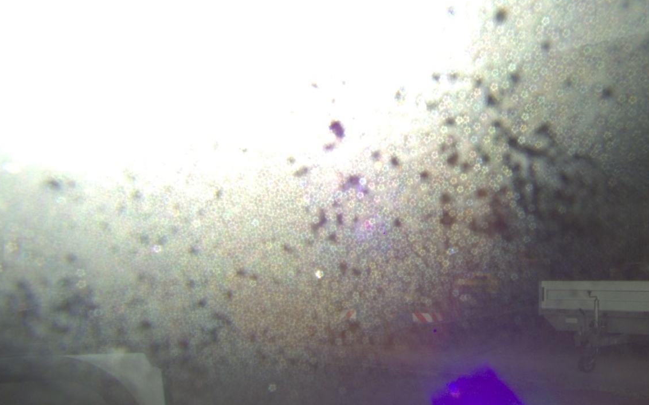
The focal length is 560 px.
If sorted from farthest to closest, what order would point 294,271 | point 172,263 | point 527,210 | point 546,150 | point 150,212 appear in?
point 150,212 → point 172,263 → point 527,210 → point 546,150 → point 294,271

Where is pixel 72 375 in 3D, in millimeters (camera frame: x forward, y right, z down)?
(8239, -3504, 2349)

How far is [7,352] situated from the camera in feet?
35.2

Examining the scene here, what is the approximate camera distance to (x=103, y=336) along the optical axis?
12.4m

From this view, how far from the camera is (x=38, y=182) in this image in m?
26.3

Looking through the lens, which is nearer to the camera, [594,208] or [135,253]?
[594,208]

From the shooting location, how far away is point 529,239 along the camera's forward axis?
731 inches

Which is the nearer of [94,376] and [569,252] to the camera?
[94,376]

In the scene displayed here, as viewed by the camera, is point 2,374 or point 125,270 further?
point 125,270

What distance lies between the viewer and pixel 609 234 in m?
19.0

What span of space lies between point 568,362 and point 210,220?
27.2 m

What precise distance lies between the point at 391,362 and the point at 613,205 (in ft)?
48.4

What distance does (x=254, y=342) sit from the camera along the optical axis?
35.1ft

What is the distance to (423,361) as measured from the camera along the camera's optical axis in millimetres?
8020

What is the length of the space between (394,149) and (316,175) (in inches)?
164

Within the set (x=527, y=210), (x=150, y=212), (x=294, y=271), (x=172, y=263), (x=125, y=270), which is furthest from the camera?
(x=150, y=212)

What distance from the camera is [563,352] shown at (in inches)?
336

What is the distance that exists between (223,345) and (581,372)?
20.3ft

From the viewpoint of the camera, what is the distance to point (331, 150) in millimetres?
17858

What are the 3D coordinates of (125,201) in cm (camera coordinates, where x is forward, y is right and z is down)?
(2961, -968, 7)

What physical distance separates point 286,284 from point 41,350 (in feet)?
15.0

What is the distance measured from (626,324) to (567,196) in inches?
544

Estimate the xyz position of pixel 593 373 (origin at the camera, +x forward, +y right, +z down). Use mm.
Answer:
(6699, 3450, 2089)
